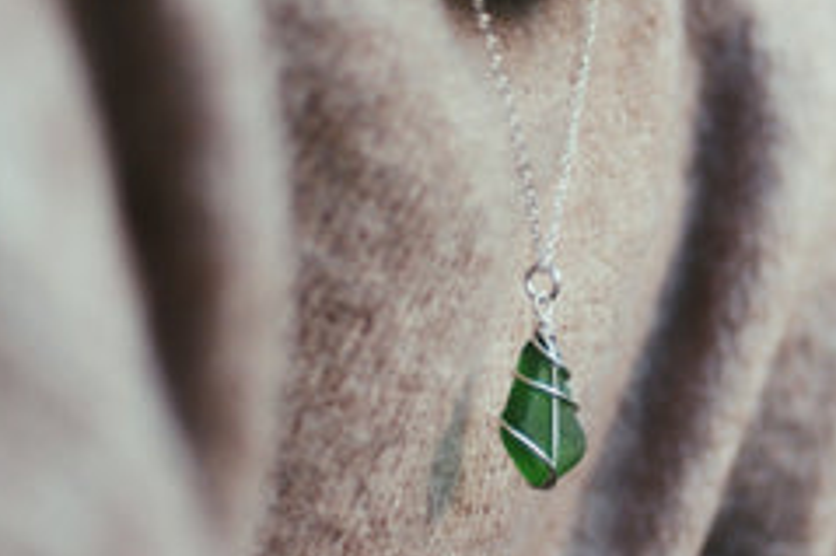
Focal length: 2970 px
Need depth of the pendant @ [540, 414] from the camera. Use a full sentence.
The distance between the lens and the pendant @ [540, 414] is 47.0 cm.

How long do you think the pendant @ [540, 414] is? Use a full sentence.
The object referred to as the pendant @ [540, 414] is roughly 2.5 cm long.

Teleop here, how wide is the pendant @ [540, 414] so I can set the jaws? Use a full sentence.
The pendant @ [540, 414] measures 1.2 cm across.

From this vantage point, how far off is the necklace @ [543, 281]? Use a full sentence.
In camera coordinates, the necklace @ [543, 281] has a depth of 50.4 cm.

